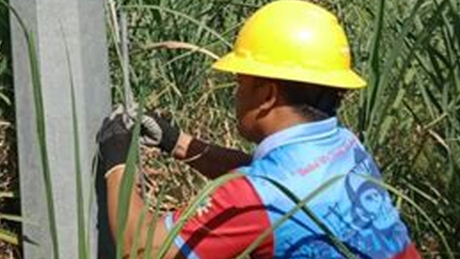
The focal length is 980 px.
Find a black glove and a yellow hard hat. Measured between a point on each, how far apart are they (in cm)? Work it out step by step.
Black glove: pixel (114, 139), depth ~ 205.1 cm
Yellow hard hat: pixel (293, 47), depth ~ 203.0 cm
Offset across the image ~ 42.1 cm
Depth offset = 205.1 - 203.0 = 2.1 cm
Distance = sqrt(offset across the image**2 + depth offset**2) = sqrt(42.1**2 + 2.1**2) = 42.2 cm
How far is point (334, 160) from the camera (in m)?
2.009
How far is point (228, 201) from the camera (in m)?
1.964
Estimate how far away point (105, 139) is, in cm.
206.6
